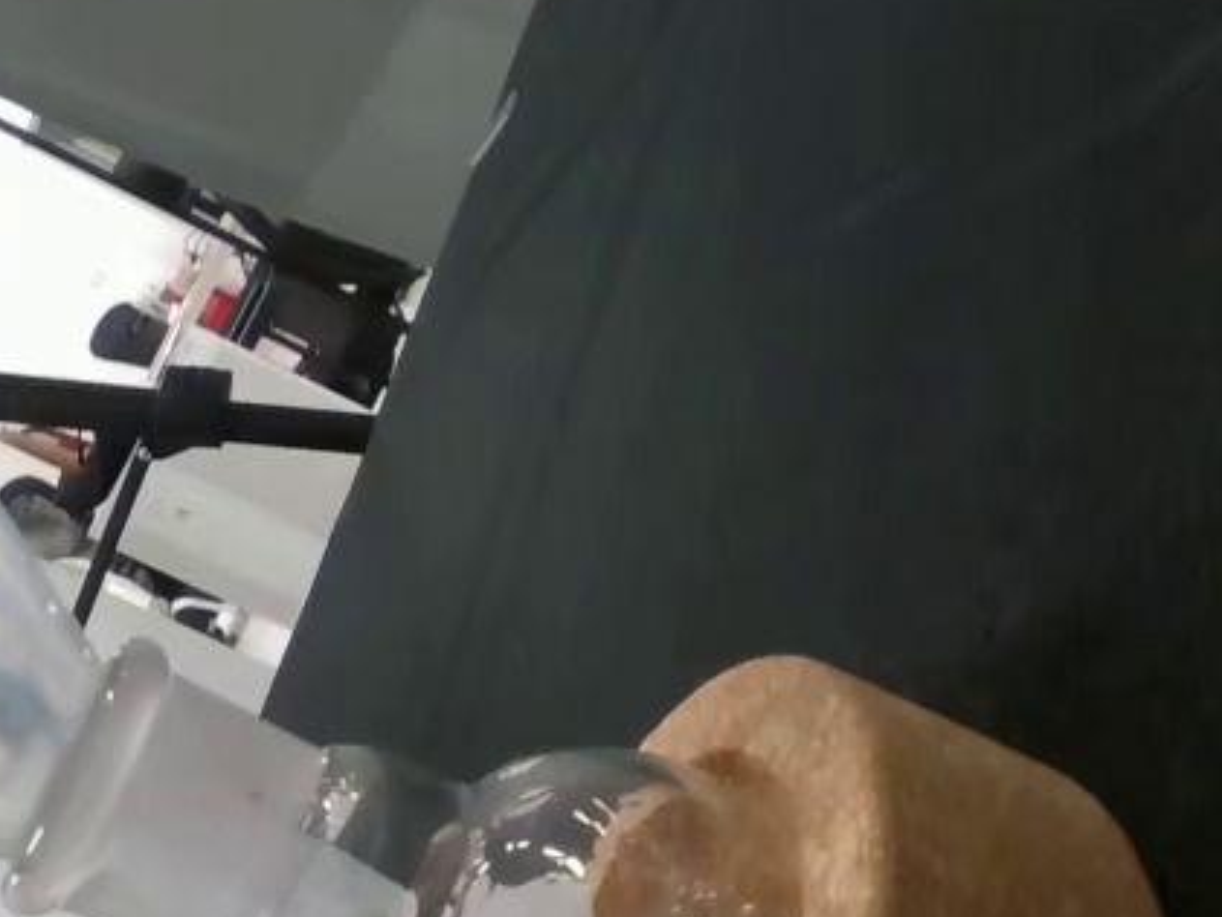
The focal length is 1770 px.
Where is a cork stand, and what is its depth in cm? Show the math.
Pixel: (854, 895)
Endpoints: (593, 863), (1139, 863)
Apparent span = 1139 − 593 = 546 px
True span ≈ 4.9 cm
Distance from the camera = focal length × true span ÷ apparent span = 1770 × 4.9 ÷ 546 = 15.9 cm
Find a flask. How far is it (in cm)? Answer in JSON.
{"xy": [480, 883], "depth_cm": 16.8}
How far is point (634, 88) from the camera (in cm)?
56.0
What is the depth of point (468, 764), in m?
0.38
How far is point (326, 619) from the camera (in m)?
0.63
